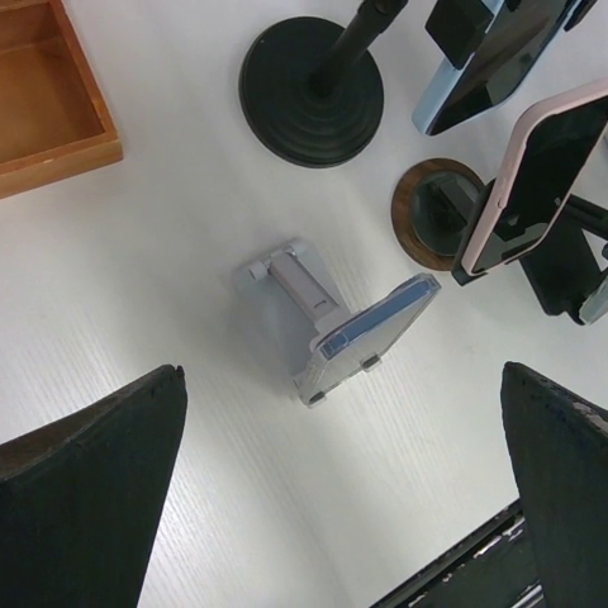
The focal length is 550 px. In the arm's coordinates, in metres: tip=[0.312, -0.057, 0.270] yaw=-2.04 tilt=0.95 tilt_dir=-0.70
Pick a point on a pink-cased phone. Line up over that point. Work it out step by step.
Pink-cased phone: at (560, 104)
Spot straight below the gripper: (232, 344)
Offset right in the image ≈ 0.156 m
Offset up in the image ≈ 0.131 m
Image right, in the arm's axes = (cos(yaw), sin(yaw)) = (cos(-2.04), sin(-2.04)) = (-0.452, -0.892)
Image up, in the arm's axes = (-sin(yaw), cos(yaw)) = (0.892, -0.452)
Move = offset right · image right + offset up · image up = 0.156 · (-0.452, -0.892) + 0.131 · (0.892, -0.452) = (0.046, -0.198) m
Target = tip + move = (0.312, -0.057) + (0.046, -0.198) = (0.358, -0.255) m
Length of the move = √(0.046² + (-0.198)²) = 0.203 m
Lined up before the move (within 0.02 m)? 0.203 ≥ 0.02, so no
